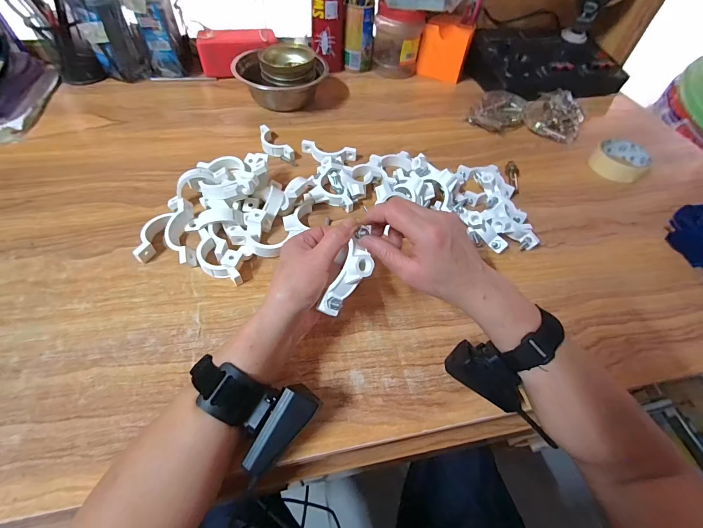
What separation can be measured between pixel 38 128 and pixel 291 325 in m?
0.595

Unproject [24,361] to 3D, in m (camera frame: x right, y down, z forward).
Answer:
(-0.314, 0.093, 0.323)

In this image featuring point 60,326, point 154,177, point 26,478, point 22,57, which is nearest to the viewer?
point 26,478

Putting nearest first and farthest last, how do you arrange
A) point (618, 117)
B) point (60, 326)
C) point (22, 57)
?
point (60, 326) < point (22, 57) < point (618, 117)

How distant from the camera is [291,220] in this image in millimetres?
435

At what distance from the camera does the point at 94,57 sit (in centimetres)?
63.7

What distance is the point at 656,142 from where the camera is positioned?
0.659 meters

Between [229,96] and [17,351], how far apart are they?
53.0 centimetres

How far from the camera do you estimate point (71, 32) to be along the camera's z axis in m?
0.596

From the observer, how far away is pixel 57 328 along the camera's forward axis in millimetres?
344

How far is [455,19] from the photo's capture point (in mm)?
700

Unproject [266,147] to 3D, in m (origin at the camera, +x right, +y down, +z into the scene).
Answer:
(-0.137, -0.186, 0.537)

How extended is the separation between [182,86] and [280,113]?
22.1 cm

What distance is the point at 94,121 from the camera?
58.0cm

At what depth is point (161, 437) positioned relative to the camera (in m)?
0.238

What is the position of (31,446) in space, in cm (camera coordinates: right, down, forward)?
(-26.8, 15.2, 28.1)

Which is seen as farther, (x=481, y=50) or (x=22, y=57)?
(x=481, y=50)

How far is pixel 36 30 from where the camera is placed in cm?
58.2

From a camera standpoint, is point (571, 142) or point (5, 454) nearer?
point (5, 454)

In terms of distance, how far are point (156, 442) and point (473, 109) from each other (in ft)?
2.258

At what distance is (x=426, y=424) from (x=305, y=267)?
18.4 cm

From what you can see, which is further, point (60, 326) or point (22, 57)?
point (22, 57)

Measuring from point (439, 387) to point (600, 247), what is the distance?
0.320 metres
